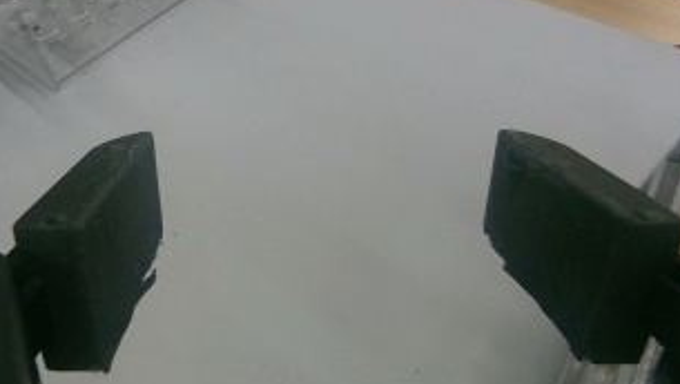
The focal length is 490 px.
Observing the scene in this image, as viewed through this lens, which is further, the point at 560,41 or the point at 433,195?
the point at 560,41

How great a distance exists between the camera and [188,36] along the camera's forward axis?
32.7 centimetres

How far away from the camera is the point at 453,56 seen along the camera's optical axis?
317 millimetres

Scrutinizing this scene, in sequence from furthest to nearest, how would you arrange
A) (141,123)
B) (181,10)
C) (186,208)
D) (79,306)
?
(181,10) > (141,123) > (186,208) > (79,306)

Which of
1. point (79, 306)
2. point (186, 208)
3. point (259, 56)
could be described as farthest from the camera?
point (259, 56)

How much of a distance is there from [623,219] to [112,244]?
0.078 metres

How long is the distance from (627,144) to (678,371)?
23.5 centimetres

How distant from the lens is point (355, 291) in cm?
22.4

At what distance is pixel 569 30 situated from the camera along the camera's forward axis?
33.3 cm

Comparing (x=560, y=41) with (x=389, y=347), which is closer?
(x=389, y=347)

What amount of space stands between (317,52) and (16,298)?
28.1 centimetres

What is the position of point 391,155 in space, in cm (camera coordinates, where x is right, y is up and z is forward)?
(2.7, 2.1, 27.0)

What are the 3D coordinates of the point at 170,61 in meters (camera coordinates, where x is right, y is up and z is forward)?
(-0.114, 0.088, 0.312)

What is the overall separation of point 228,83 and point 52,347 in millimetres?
250

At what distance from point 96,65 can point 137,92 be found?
43mm

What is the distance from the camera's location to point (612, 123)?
28.5 centimetres

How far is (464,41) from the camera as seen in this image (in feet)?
1.070

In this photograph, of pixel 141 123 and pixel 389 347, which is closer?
pixel 389 347

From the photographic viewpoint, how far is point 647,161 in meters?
0.271

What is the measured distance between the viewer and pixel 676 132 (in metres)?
0.282

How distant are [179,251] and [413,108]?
156 mm

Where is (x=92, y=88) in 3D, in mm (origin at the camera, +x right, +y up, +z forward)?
(-161, 67, 297)

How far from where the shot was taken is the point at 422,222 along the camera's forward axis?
0.246 meters
